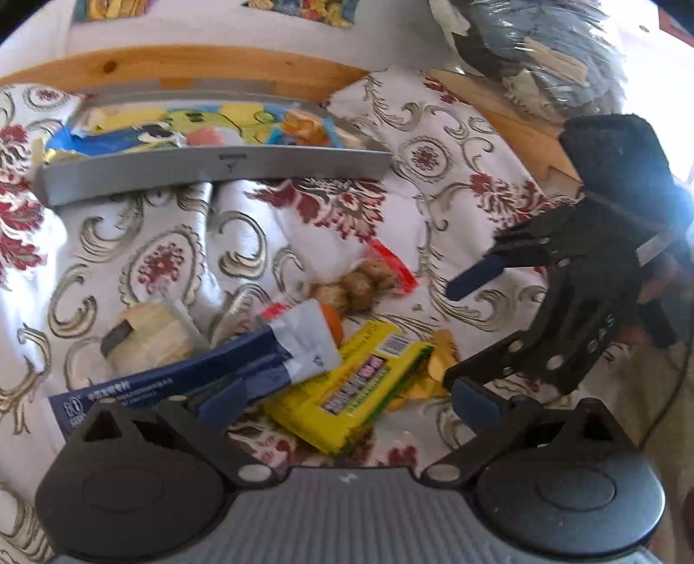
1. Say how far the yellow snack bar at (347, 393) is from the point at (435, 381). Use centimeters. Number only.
6.0
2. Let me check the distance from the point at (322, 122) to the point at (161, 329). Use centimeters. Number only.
29.4
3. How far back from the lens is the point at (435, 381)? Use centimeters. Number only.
19.7
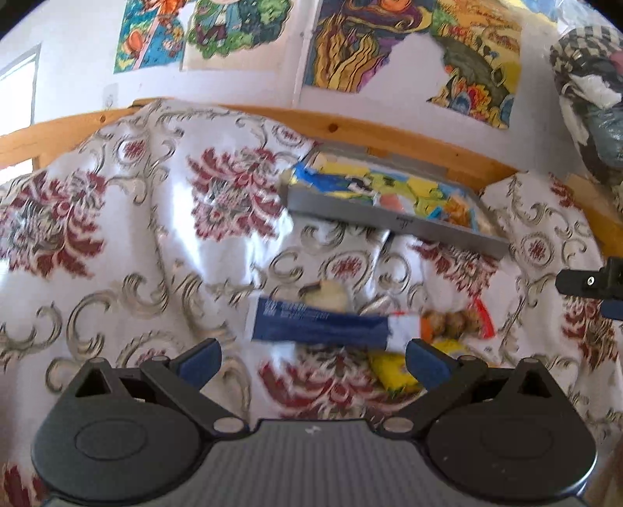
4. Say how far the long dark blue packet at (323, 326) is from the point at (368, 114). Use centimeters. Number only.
53.0
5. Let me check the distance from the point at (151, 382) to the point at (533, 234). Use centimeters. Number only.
56.2
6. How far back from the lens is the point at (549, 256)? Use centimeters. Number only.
35.4
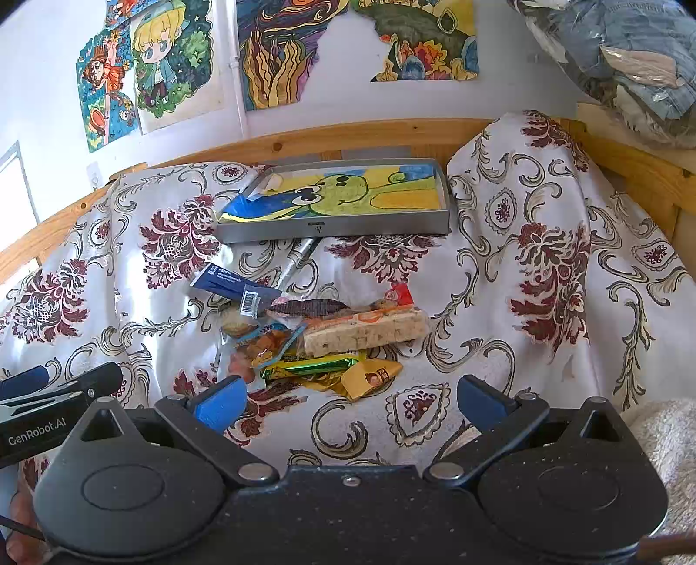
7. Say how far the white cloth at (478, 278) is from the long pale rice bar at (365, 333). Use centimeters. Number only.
16.5
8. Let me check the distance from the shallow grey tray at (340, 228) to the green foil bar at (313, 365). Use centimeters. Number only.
20.6
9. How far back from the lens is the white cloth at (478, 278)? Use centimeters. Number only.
37.9
